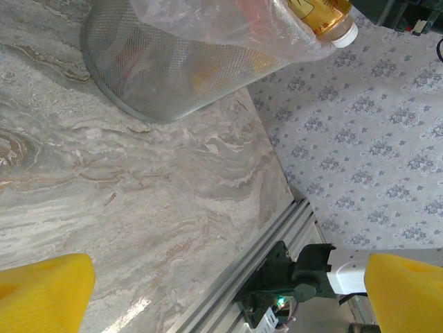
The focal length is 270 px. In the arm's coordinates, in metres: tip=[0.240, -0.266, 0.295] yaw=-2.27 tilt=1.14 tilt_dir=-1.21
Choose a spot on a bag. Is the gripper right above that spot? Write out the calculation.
Bag: at (228, 28)
Spot straight below the gripper: (22, 291)
Offset right in the image ≈ 0.056 m
Offset up in the image ≈ 0.230 m
Image right, in the arm's axes = (cos(yaw), sin(yaw)) = (cos(-2.27), sin(-2.27)) = (-0.644, -0.765)
Image up, in the arm's axes = (-sin(yaw), cos(yaw)) = (0.765, -0.644)
Move = offset right × image right + offset up × image up = 0.056 × (-0.644, -0.765) + 0.230 × (0.765, -0.644) = (0.140, -0.191) m
Goal = tip + move = (0.240, -0.266) + (0.140, -0.191) = (0.380, -0.457) m
Length of the move = √(0.140² + (-0.191)²) = 0.237 m
Lined up (within 0.02 m)? 0.237 ≥ 0.02, so no
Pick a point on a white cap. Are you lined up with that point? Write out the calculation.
White cap: at (345, 38)
Spot straight below the gripper: (22, 291)
Offset right in the image ≈ 0.168 m
Offset up in the image ≈ 0.254 m
Image right, in the arm's axes = (cos(yaw), sin(yaw)) = (cos(-2.27), sin(-2.27)) = (-0.644, -0.765)
Image up, in the arm's axes = (-sin(yaw), cos(yaw)) = (0.765, -0.644)
Move = offset right × image right + offset up × image up = 0.168 × (-0.644, -0.765) + 0.254 × (0.765, -0.644) = (0.086, -0.292) m
Goal = tip + move = (0.240, -0.266) + (0.086, -0.292) = (0.326, -0.558) m
Length of the move = √(0.086² + (-0.292)²) = 0.304 m
Lined up (within 0.02 m)? 0.304 ≥ 0.02, so no
